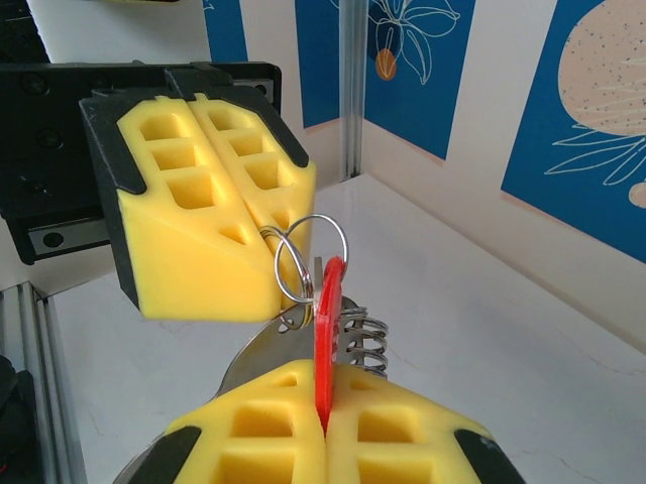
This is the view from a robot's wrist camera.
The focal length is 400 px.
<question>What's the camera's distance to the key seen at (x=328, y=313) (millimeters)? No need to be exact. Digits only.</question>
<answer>69</answer>
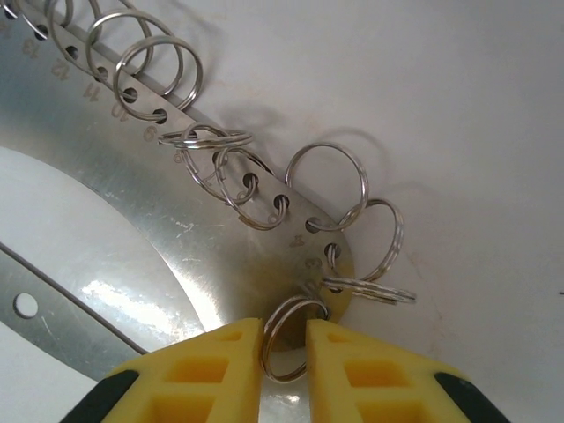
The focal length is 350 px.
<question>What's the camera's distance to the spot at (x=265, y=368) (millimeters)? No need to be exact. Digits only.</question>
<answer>90</answer>
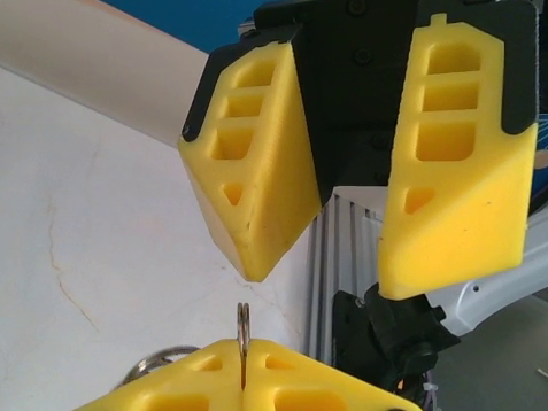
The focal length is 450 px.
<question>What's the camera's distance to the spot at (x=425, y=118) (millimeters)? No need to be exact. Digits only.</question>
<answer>96</answer>
